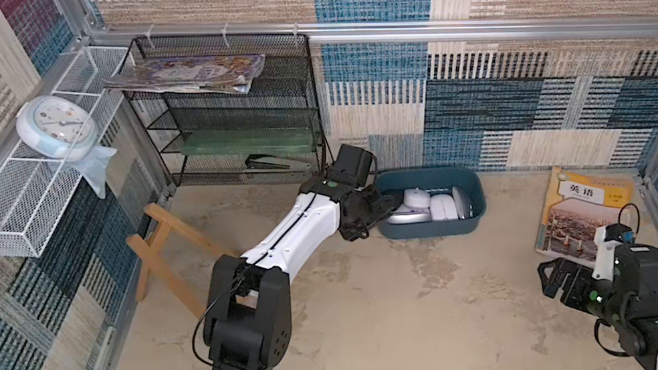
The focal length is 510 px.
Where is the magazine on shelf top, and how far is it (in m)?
(187, 69), 0.918 m
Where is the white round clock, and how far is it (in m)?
(58, 126), 0.762 m
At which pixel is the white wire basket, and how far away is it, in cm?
(64, 124), 76.7 cm
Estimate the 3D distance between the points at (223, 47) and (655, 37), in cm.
83.6
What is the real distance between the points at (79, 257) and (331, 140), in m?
0.558
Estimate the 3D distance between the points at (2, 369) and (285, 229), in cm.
48.1
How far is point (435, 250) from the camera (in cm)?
109.3
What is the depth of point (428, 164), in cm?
124.5
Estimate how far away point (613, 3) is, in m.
0.939
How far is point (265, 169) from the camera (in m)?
1.101
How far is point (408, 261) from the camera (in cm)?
107.1
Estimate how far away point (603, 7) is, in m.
0.943
